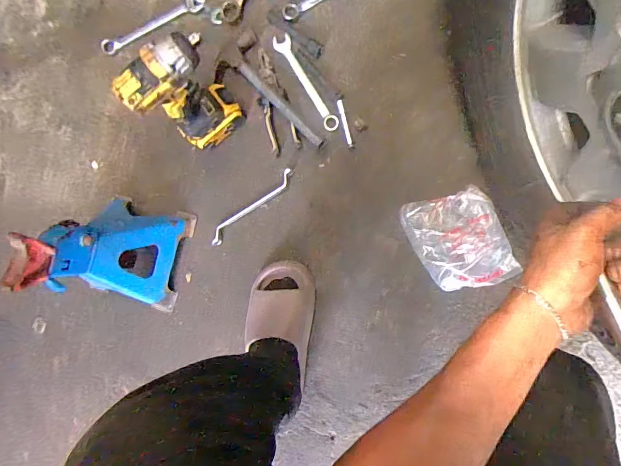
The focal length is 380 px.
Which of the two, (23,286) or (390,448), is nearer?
(390,448)

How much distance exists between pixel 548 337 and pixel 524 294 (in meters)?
0.039

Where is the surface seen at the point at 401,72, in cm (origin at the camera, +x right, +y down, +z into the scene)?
(17.0, -29.6, 71.5)

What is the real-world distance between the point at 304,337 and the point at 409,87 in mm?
504

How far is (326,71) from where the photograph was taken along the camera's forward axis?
74.2cm

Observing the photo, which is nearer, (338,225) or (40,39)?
(338,225)

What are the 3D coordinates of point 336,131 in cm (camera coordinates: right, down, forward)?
(5.1, -18.9, 72.3)

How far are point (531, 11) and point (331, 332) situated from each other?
21.98 inches

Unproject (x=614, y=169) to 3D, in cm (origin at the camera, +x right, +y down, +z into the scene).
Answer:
(33.6, -6.9, 41.0)

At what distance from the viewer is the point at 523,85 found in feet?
1.675

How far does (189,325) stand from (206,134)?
14.91 inches

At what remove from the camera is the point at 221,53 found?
0.752m

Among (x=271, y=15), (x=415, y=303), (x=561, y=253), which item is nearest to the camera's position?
(x=561, y=253)

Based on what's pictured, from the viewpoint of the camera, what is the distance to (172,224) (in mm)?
744

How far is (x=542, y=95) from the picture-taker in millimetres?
496

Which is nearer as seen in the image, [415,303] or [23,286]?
[23,286]

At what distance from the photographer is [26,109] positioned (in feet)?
3.015

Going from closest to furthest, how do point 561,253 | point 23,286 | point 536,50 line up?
point 561,253
point 536,50
point 23,286

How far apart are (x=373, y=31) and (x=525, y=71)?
0.329 metres

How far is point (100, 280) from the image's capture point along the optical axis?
2.325ft

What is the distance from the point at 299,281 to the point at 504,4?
50.6cm

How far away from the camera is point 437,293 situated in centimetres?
67.1

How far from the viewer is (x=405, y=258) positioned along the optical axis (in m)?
0.687
